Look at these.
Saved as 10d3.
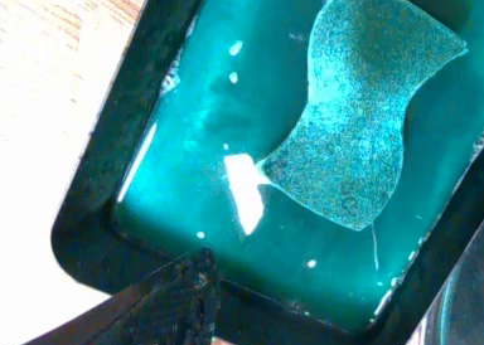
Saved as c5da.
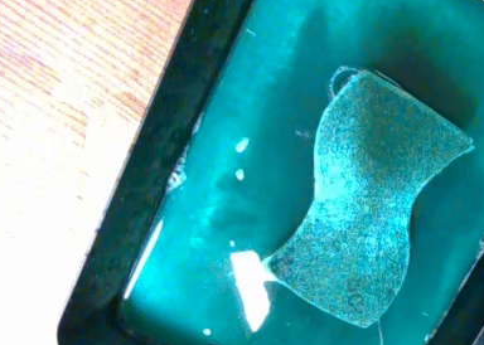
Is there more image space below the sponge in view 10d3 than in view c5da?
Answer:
Yes.
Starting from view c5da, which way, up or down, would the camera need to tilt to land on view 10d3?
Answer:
Down.
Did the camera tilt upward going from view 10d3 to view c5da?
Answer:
Yes.
